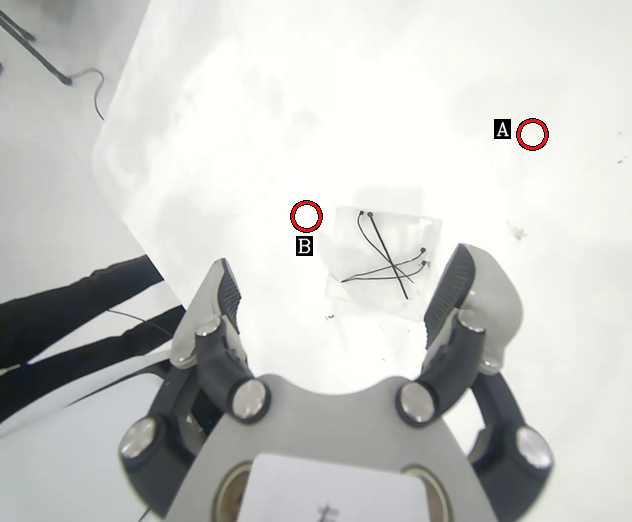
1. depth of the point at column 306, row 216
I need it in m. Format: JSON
{"result_m": 0.262}
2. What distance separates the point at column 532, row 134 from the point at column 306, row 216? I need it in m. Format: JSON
{"result_m": 0.218}
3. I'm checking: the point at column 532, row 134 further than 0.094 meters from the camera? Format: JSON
{"result": true}
